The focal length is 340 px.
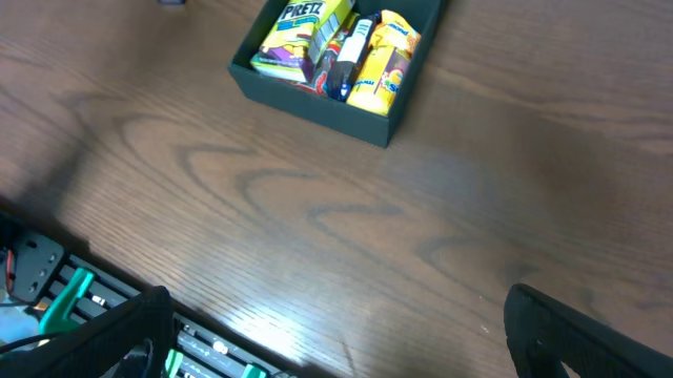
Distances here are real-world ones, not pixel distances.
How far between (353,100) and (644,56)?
0.376 meters

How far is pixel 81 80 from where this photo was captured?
1.646 feet

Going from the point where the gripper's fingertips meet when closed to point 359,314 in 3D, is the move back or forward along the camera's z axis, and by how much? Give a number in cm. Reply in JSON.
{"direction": "forward", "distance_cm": 27.9}

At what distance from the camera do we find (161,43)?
0.506 metres

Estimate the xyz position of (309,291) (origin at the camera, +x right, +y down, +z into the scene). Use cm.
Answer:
(-2.7, 11.8, 38.5)

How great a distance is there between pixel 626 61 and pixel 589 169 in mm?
160

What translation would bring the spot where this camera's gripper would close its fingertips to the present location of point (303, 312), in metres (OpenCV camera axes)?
(-0.033, 0.105, 0.285)

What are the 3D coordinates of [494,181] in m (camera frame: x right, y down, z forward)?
(0.190, -0.007, 0.400)

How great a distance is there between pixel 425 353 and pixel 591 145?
1.018 feet

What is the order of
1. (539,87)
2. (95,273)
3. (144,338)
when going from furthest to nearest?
(539,87)
(95,273)
(144,338)

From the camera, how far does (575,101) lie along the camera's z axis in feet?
1.372

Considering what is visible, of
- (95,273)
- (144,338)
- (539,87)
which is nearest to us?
(144,338)

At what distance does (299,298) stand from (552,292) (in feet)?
0.898

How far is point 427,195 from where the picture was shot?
1.322 ft

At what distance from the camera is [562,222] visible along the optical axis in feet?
1.246

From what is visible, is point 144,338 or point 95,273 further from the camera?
point 95,273

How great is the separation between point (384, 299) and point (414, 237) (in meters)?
0.077

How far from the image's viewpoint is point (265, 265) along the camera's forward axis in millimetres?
399

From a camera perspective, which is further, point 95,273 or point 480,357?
point 95,273

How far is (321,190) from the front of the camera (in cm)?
41.7

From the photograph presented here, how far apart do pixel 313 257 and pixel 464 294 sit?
0.170 meters

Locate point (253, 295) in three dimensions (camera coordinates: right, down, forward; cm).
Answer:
(-9.1, 12.4, 39.0)

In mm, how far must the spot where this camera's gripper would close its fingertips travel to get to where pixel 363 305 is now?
299

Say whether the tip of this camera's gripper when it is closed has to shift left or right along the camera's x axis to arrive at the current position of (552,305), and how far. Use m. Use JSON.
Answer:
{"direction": "right", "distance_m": 0.051}

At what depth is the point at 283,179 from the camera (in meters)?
0.426

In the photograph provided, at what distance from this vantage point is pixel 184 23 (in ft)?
1.683
